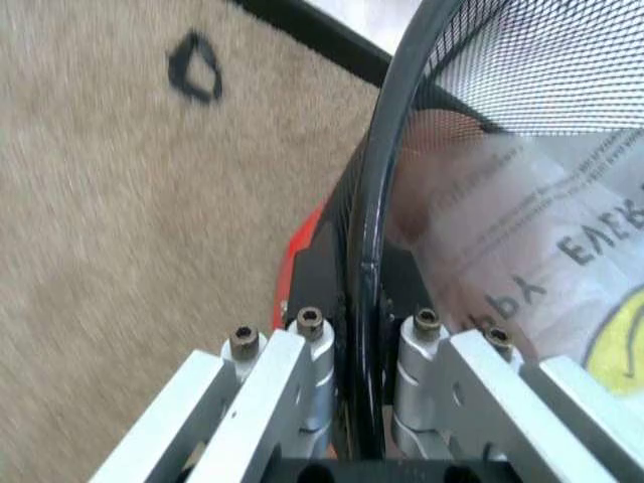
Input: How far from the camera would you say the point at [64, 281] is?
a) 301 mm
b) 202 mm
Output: a)
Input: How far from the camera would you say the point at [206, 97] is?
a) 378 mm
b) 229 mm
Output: a)
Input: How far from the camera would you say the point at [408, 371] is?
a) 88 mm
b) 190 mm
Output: a)
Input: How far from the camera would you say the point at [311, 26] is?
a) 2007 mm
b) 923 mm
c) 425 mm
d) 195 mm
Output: c)
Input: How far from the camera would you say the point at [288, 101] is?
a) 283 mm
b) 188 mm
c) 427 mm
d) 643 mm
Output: c)
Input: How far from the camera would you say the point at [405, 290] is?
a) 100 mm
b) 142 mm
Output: a)
